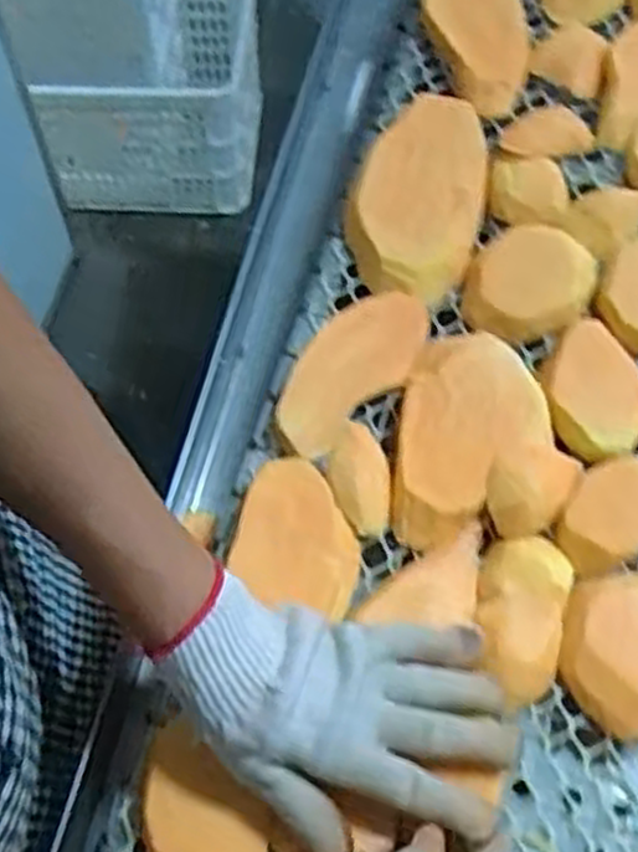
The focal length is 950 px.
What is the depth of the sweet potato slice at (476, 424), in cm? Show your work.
Opposite edges: (474, 333), (474, 512)
True size: about 10.9 cm
Size in pixels = 512 - 333 = 179 px
Depth = focal length * true size / size in pixels = 950 * 10.9 / 179 = 57.8 cm
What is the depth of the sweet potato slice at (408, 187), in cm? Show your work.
Opposite edges: (431, 93), (378, 292)
True size: about 13.9 cm
Size in pixels = sqrt((431 - 378)^2 + (292 - 93)^2) = 206 px
Depth = focal length * true size / size in pixels = 950 * 13.9 / 206 = 64.1 cm
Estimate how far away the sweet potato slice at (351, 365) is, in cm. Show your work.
Opposite edges: (277, 430), (421, 301)
True size: about 12.1 cm
Size in pixels = sqrt((421 - 277)^2 + (430 - 301)^2) = 193 px
Depth = focal length * true size / size in pixels = 950 * 12.1 / 193 = 59.6 cm
